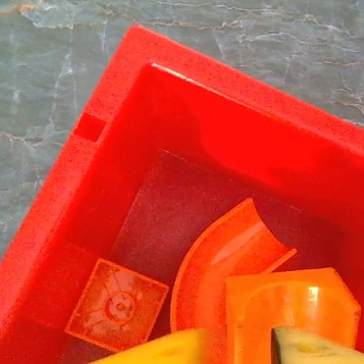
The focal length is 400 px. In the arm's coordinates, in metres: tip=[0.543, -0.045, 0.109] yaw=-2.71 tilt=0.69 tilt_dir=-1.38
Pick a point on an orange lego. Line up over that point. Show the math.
Orange lego: pixel (297, 307)
Where the gripper would land: (215, 333)
Offset right in the image ≈ 0.025 m
Offset up in the image ≈ 0.008 m
Image right, in the arm's axes = (cos(yaw), sin(yaw)) = (cos(-2.71), sin(-2.71)) = (-0.908, -0.418)
Image up, in the arm's axes = (-sin(yaw), cos(yaw)) = (0.418, -0.908)
Move = offset right × image right + offset up × image up = 0.025 × (-0.908, -0.418) + 0.008 × (0.418, -0.908) = (-0.019, -0.018) m
Goal = tip + move = (0.543, -0.045) + (-0.019, -0.018) = (0.524, -0.063) m
Distance to move = √((-0.019)² + (-0.018)²) = 0.026 m
Lined up before the move (within 0.02 m)? 0.026 ≥ 0.02, so no
